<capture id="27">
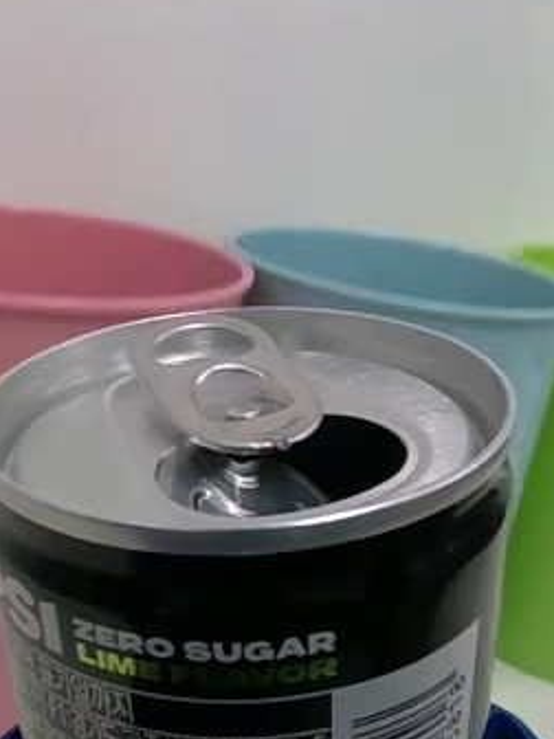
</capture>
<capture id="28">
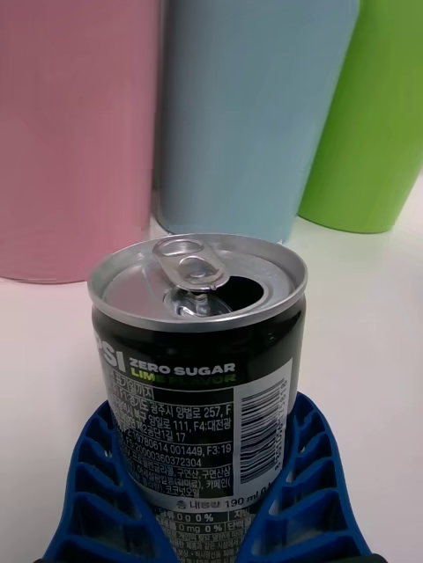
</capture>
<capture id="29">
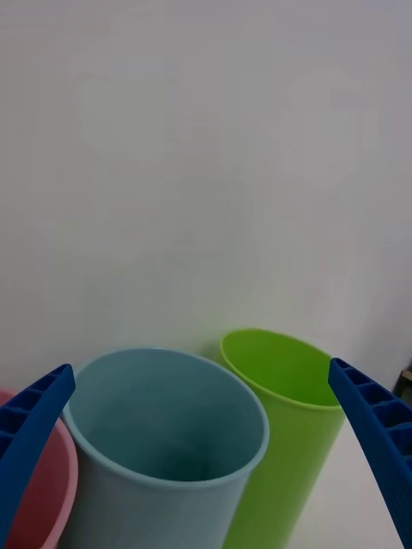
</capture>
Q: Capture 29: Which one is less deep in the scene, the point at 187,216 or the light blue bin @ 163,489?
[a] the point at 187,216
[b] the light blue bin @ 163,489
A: b
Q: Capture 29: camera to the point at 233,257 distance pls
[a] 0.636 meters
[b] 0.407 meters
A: b
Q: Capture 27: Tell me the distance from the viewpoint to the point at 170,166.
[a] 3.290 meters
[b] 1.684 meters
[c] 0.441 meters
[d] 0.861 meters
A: c
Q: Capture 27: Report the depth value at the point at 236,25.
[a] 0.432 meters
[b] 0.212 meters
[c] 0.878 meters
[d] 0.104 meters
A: a
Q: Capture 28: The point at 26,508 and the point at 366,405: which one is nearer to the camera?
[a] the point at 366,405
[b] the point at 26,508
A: b
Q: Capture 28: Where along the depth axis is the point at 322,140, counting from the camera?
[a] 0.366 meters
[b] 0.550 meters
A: a
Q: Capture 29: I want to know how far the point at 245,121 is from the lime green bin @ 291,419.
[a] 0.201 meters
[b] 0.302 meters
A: b
